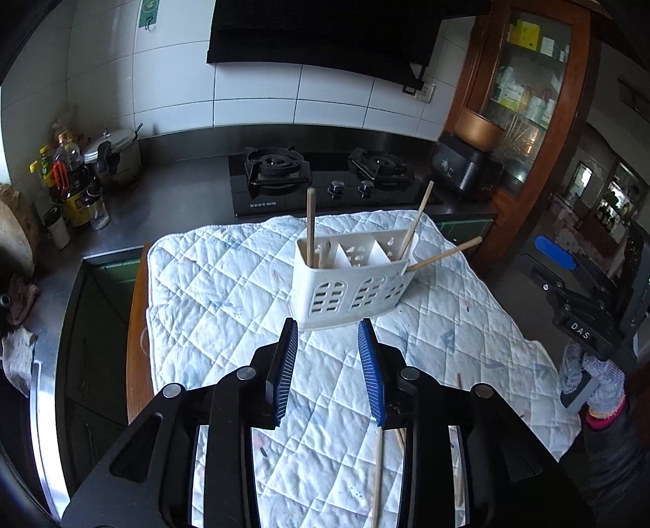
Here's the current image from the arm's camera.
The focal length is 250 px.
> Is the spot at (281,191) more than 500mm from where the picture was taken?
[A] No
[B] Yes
B
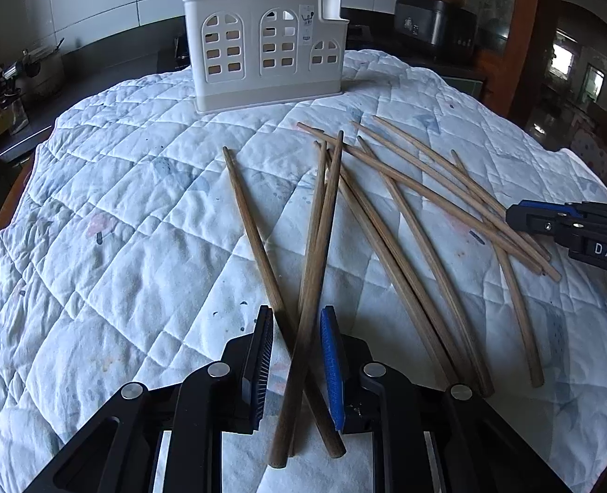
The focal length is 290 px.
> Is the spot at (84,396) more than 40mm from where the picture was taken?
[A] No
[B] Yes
B
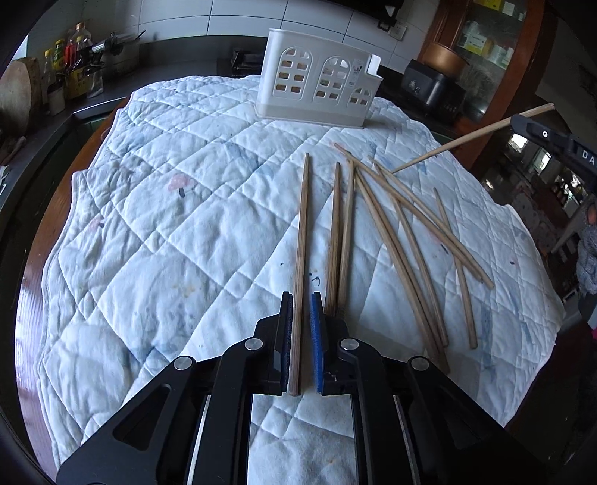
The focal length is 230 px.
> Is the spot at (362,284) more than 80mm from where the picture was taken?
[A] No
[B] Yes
B
